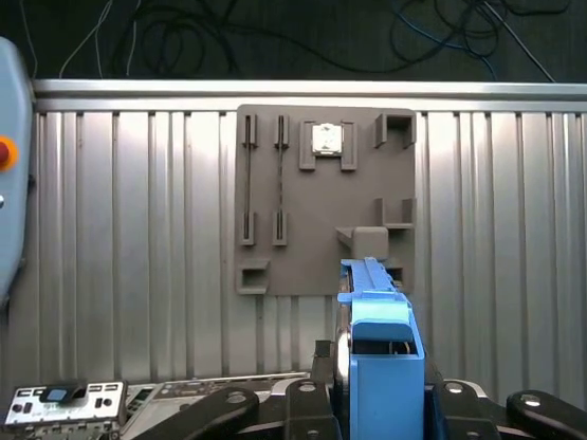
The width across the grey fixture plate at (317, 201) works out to 19.9 cm.
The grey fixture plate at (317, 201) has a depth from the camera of 47.6 cm.
